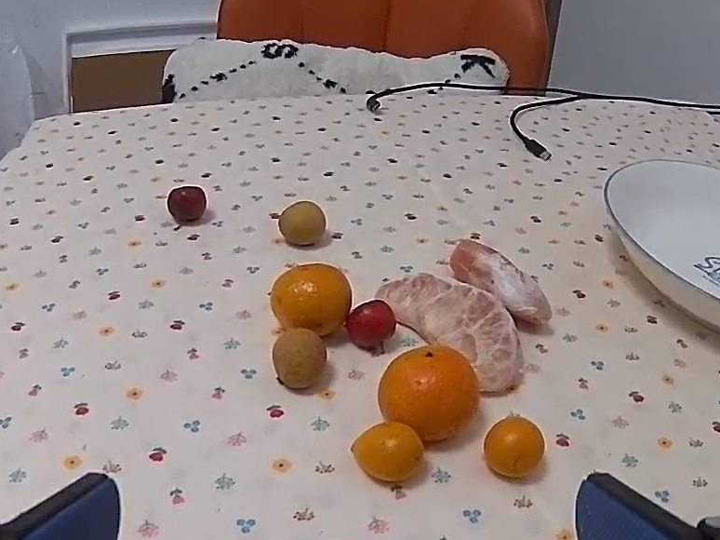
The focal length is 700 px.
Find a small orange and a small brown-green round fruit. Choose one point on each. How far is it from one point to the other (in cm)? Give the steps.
Small orange: at (428, 389), depth ~ 27.9 cm
Small brown-green round fruit: at (299, 355), depth ~ 30.6 cm
Gap in the image plane ~ 5.6 cm
Depth gap = 30.6 - 27.9 = 2.7 cm
Total distance = sqrt(gap in the image plane**2 + depth gap**2) = sqrt(5.6**2 + 2.7**2) = 6.2 cm
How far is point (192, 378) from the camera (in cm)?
31.5
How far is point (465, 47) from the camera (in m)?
0.939
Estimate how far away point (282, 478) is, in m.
0.273
